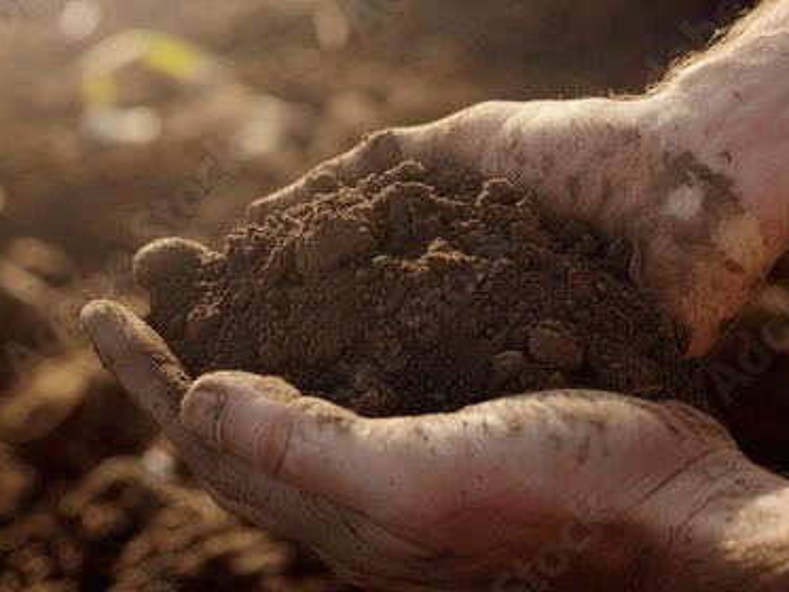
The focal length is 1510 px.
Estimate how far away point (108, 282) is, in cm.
59.2
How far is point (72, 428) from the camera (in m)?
0.547
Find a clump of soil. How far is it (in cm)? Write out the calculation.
Pixel: (421, 303)
Edges: (155, 286), (684, 333)
Apparent span = √((684 − 155)² + (333 − 286)²) = 531 px
Real span ≈ 14.5 cm
Distance = focal length × real span ÷ apparent span = 1510 × 14.5 ÷ 531 = 41.2 cm
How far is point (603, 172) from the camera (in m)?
0.445
